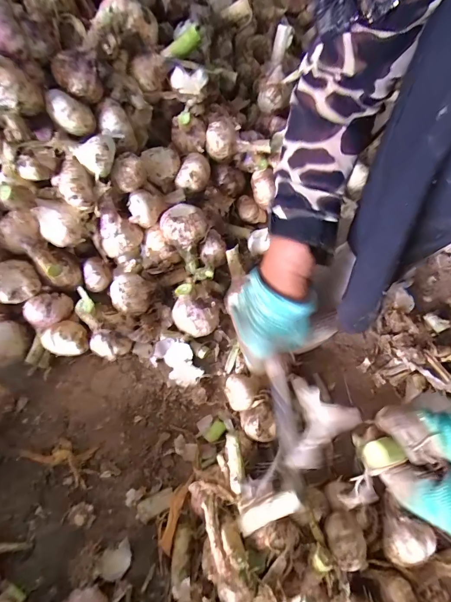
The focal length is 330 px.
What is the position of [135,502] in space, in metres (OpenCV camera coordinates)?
(-0.101, 0.226, 0.372)

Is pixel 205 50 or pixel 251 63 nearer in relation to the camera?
pixel 205 50

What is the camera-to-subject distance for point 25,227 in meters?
0.398

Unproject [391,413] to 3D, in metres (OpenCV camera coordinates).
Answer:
(0.109, 0.074, 0.216)

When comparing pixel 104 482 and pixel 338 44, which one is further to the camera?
pixel 104 482

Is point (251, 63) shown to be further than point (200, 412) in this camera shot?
Yes

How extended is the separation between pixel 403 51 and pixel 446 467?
11.24 inches

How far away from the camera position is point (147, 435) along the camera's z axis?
0.410 meters

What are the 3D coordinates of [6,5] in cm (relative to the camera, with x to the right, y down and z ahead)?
(-22.9, -30.9, 34.6)

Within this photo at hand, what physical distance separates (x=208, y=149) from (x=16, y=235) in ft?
0.888

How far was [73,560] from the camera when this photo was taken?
1.146 ft

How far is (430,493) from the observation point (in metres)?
0.190

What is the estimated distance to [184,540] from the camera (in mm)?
348

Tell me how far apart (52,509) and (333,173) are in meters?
0.459

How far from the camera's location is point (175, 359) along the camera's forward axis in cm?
42.9

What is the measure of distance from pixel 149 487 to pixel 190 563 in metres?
0.085

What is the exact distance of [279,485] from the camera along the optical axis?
29.5 centimetres

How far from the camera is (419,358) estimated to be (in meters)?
0.435

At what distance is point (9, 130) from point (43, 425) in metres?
0.338

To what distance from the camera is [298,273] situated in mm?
310

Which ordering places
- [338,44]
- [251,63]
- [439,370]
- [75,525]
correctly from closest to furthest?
1. [338,44]
2. [75,525]
3. [439,370]
4. [251,63]

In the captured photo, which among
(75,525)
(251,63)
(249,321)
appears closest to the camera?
(249,321)

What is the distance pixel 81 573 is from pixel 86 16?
609 mm
